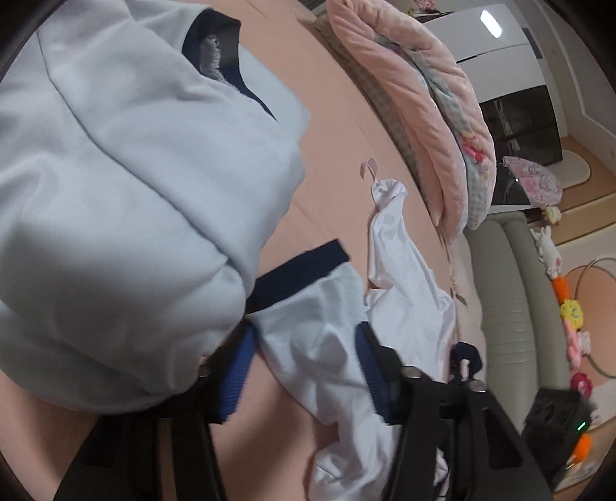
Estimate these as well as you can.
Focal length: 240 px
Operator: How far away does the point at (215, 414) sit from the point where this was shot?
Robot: 2.3 inches.
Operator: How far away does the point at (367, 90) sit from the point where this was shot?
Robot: 23.4 inches.
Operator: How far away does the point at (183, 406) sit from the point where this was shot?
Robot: 2.1 inches.
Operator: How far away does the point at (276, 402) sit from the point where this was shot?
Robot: 4.6 inches.
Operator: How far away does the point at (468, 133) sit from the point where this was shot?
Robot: 21.1 inches.
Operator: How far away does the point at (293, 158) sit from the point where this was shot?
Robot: 2.9 inches.
